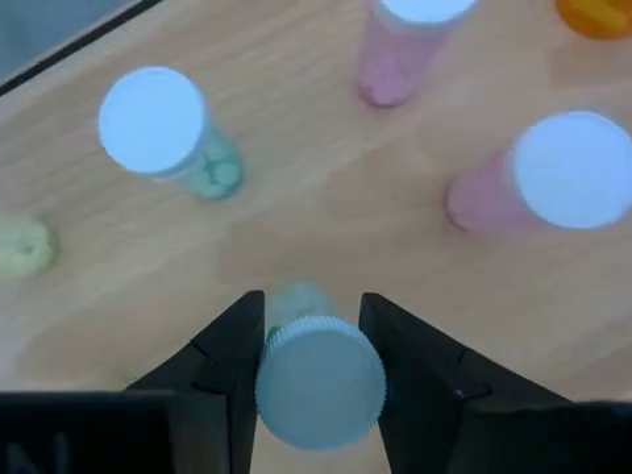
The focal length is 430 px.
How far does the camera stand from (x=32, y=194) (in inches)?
6.36

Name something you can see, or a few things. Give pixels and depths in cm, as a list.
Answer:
- green white-capped bottle [316, 383]: 8.4 cm

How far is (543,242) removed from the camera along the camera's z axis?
0.525 feet

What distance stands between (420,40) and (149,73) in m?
0.07

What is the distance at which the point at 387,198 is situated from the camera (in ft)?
0.53

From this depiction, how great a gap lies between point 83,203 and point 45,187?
0.058 ft

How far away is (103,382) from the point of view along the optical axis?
0.518 ft

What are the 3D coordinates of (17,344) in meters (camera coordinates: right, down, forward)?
(-0.120, 0.043, 0.159)

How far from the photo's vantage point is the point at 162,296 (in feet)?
0.52

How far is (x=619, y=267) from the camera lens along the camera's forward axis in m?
0.16

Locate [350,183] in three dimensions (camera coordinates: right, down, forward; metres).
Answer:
(0.012, -0.020, 0.160)

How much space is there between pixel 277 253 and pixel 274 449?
73mm

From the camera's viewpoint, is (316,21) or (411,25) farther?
(316,21)

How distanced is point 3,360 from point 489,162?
0.627 ft

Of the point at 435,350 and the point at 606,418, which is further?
the point at 435,350

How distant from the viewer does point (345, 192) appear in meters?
0.16

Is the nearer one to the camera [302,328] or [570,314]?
[302,328]

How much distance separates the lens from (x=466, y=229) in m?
0.16
